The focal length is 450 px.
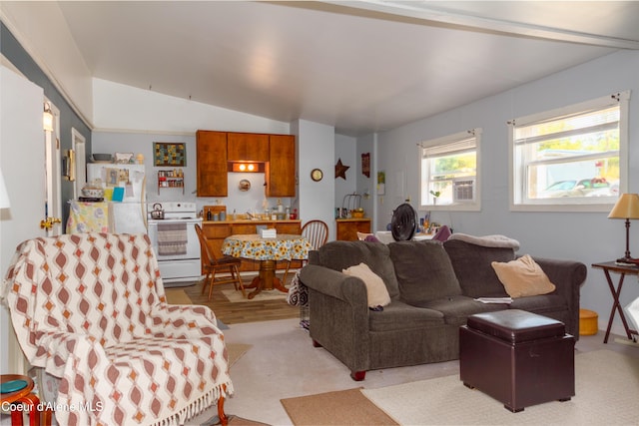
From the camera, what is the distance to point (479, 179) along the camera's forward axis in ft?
18.5

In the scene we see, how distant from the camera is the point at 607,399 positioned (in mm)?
2658

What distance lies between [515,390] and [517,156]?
10.7ft

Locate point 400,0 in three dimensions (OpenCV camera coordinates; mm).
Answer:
(524, -1370, 2881)

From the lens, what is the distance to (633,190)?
388 centimetres

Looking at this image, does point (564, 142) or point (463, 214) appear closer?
point (564, 142)

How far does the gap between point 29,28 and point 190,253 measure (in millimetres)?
4040

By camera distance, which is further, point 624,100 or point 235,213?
point 235,213

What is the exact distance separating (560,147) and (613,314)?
1.83m

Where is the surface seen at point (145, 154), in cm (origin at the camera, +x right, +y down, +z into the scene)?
(-294, -99, 755)

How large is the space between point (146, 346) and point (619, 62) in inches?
174

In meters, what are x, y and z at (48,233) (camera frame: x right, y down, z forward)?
(-2.31, 0.18, 3.82)

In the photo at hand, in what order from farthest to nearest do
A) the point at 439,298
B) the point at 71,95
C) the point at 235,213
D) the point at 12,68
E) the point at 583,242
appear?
1. the point at 235,213
2. the point at 71,95
3. the point at 583,242
4. the point at 439,298
5. the point at 12,68

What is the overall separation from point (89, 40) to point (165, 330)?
14.7 ft

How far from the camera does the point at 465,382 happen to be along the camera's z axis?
112 inches

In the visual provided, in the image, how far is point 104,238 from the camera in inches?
107

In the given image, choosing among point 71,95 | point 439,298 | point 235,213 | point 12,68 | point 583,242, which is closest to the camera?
point 12,68

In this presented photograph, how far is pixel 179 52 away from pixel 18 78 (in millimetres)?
2986

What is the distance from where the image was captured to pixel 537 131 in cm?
492

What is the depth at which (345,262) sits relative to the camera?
11.6ft

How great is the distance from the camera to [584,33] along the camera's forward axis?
11.1 ft

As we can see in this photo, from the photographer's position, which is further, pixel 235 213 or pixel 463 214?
pixel 235 213

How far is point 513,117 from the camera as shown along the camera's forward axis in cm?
511
